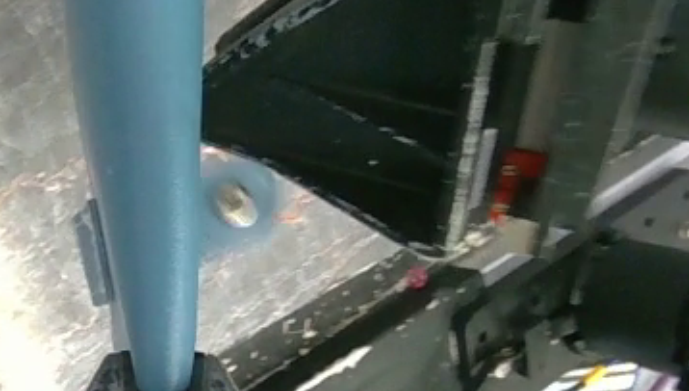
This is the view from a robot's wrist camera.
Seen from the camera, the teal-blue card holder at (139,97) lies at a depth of 12.2 cm.
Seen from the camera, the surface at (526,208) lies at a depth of 17.5 cm.
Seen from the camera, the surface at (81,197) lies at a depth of 27.2 cm.
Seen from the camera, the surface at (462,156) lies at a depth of 16.8 cm.
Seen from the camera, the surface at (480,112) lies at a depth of 16.4 cm.
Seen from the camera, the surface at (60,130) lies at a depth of 26.4 cm.
